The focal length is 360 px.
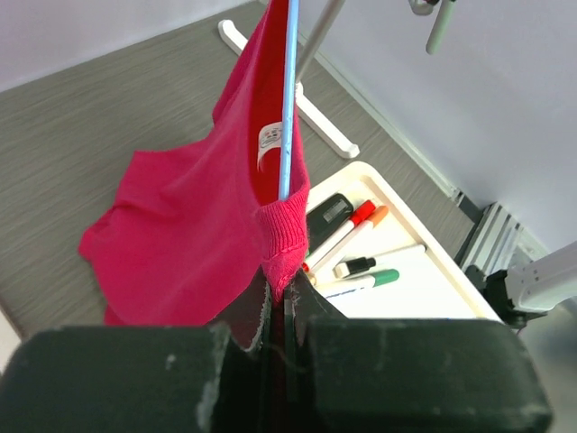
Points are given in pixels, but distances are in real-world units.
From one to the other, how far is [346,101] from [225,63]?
0.27 m

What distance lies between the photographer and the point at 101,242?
0.45 m

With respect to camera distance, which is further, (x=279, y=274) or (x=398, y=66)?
(x=398, y=66)

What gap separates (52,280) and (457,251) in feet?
2.32

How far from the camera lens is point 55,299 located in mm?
431

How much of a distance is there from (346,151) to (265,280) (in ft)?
1.98

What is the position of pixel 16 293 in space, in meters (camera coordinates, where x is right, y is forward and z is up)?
(-0.326, 0.418, -0.090)

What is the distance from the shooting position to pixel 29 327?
41.0 cm

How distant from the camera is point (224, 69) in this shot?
680 mm

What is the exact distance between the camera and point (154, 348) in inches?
1.26

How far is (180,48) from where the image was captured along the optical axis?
2.163 feet

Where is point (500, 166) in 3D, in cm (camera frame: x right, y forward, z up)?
(47.1, 78.2, 11.6)

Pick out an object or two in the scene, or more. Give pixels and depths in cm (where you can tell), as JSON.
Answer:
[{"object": "pink shirt", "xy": [180, 225]}, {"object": "white box", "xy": [424, 289], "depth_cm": 34.4}, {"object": "grey tabletop", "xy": [81, 144], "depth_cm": 51.8}, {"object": "thin blue hanger", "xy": [288, 108]}]

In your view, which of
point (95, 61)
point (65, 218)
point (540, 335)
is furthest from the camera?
point (540, 335)

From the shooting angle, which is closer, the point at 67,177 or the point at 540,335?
the point at 67,177

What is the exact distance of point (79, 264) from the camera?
45.6cm

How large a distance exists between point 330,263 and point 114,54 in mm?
548

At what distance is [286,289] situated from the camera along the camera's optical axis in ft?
0.35
